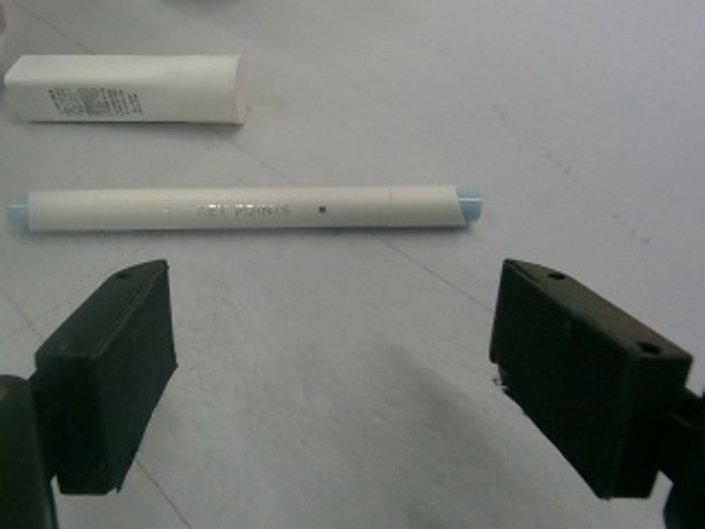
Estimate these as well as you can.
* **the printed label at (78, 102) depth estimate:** 179 mm
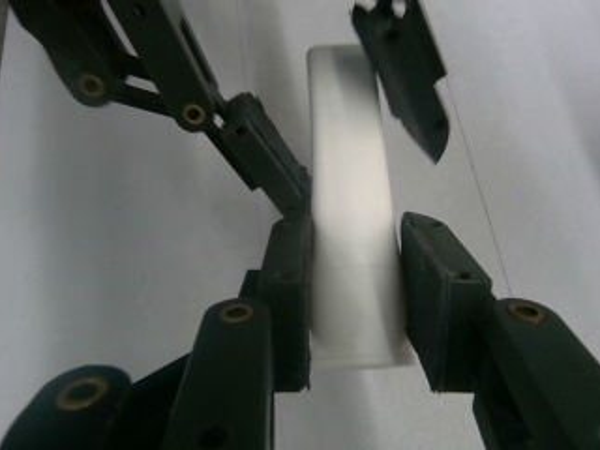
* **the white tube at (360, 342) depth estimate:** 78 mm
